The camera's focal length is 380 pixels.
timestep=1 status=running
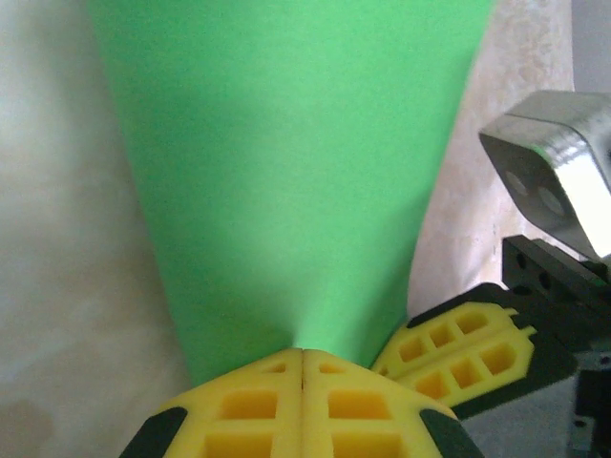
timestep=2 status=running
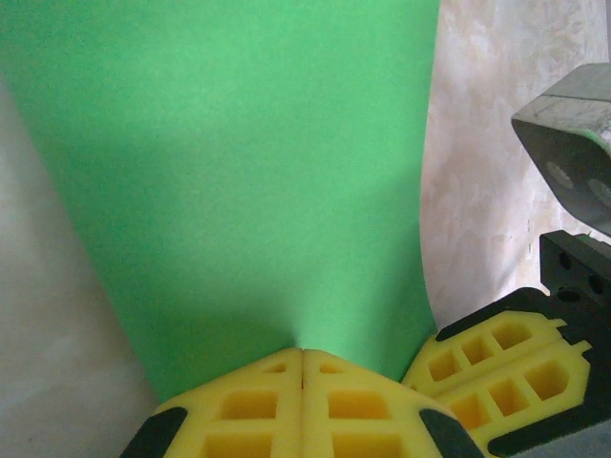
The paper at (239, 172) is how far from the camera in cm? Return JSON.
{"answer_cm": 8.4}
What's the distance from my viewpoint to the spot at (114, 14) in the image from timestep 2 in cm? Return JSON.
{"answer_cm": 6.4}
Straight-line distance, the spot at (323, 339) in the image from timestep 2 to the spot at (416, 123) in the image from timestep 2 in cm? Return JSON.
{"answer_cm": 8.6}
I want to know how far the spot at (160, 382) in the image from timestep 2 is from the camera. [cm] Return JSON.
{"answer_cm": 7.5}
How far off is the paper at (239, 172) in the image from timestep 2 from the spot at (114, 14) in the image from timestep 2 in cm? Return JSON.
{"answer_cm": 3.6}
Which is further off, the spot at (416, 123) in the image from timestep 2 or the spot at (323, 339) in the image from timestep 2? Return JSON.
{"answer": "spot at (416, 123) in the image from timestep 2"}
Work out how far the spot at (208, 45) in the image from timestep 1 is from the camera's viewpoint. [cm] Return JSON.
{"answer_cm": 6.6}
